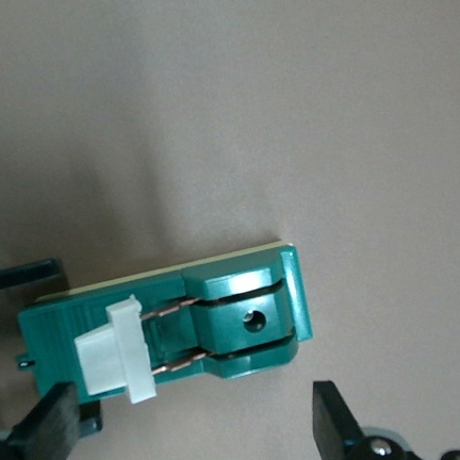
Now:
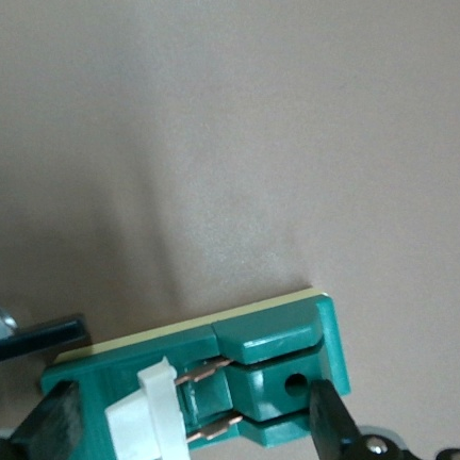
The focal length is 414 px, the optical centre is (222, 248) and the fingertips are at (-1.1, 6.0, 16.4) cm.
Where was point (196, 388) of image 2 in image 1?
[162, 324]
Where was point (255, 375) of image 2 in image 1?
[215, 311]
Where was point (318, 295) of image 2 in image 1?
[284, 245]
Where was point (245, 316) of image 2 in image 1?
[213, 263]
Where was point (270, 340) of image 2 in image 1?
[231, 278]
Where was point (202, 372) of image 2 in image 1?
[167, 308]
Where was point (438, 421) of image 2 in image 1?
[401, 371]
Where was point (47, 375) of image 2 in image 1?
[24, 311]
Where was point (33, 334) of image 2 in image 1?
[9, 272]
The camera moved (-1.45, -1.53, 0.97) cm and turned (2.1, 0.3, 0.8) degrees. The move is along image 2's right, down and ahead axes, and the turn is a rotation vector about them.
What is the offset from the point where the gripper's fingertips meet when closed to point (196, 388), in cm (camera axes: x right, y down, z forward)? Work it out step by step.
In image 1: (162, 324)
Lens distortion: small
Corrected for the turn = (162, 324) rotated by (-2.1, -0.3, -0.8) degrees = (161, 341)
Disparity in y = 341 − 388 = -47 px
Pixels from centre = 341 − 248 = 93 px
Depth = (focal length × move down − pixels from centre × move ahead) / disparity = (414 × (-1.53) − 93 × 0.97) / (-47) = (-633.42 − 90.21) / (-47) = -723.63 / (-47) = 15.4 cm
Right of the camera = (x − centre x) × depth / focal length = (196 − 222) × 15.4 / 414 = -1.0 cm
Down from the camera = (y − centre y) × depth / focal length = (388 − 248) × 15.4 / 414 = 5.2 cm
From the fingertips = (right, down, depth) − fingertips = (-1.0, 5.2, 15.4) − (-1.1, 6.0, 16.4) = (0.1, -0.8, -1.0) cm
Between the fingers? yes
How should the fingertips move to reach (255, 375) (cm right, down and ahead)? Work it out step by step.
In image 1: (215, 311)
Lens distortion: small
Corrected for the turn = (215, 311) rotated by (-2.1, -0.3, -0.8) degrees = (214, 327)
Disparity in y = 327 − 375 = -48 px
Pixels from centre = 327 − 248 = 79 px
Depth = (focal length × move down − pixels from centre × move ahead) / disparity = (414 × (-1.53) − 79 × 0.97) / (-48) = (-633.42 − 76.63) / (-48) = -710.05 / (-48) = 14.8 cm
Right of the camera = (x − centre x) × depth / focal length = (255 − 222) × 14.8 / 414 = 1.2 cm
Down from the camera = (y − centre y) × depth / focal length = (375 − 248) × 14.8 / 414 = 4.5 cm
From the fingertips = (right, down, depth) − fingertips = (1.2, 4.5, 14.8) − (-1.1, 6.0, 16.4) = (2.3, -1.5, -1.6) cm
Between the fingers? maybe
